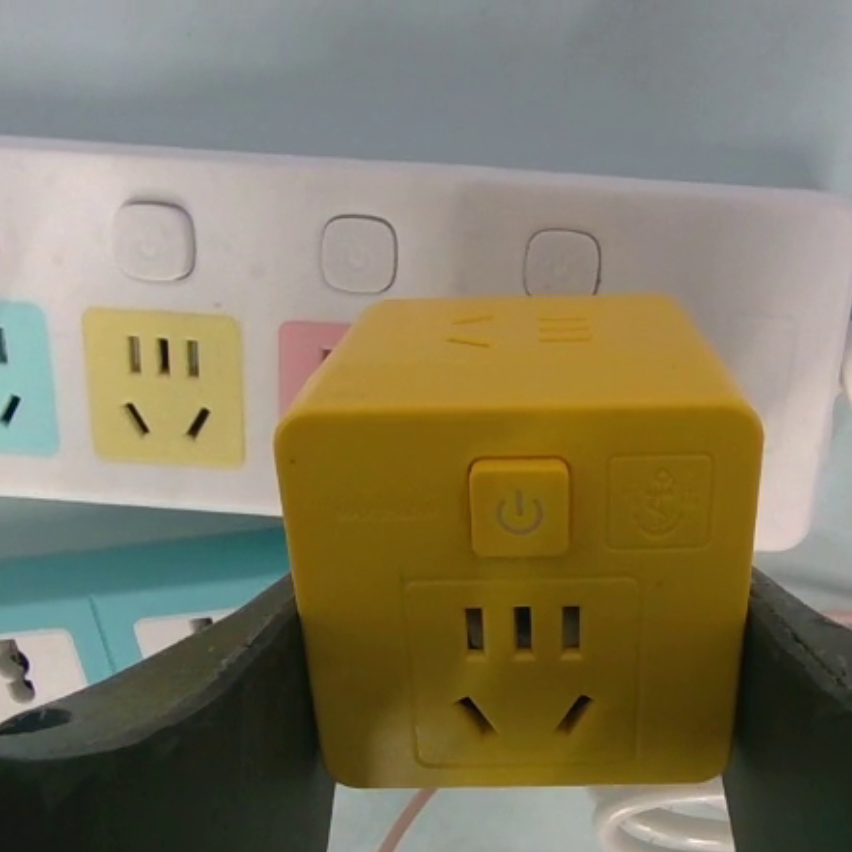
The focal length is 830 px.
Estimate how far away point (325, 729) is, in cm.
11.1
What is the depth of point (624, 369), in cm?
10.7
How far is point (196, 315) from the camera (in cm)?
17.2
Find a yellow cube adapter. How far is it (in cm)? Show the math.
Position in the image: (520, 439)
Edge pixels: (290, 545), (751, 537)
Apparent size = √((751 - 290)² + (545 - 537)²) = 461 px
True size ≈ 5.6 cm
Distance = focal length × true size / apparent size = 830 × 5.6 / 461 = 10.1 cm
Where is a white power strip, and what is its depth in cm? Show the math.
Position in the image: (20, 232)
Edge pixels: (259, 512), (284, 159)
Apparent size = √((284 - 259)² + (512 - 159)²) = 354 px
True size ≈ 7.5 cm
Distance = focal length × true size / apparent size = 830 × 7.5 / 354 = 17.6 cm
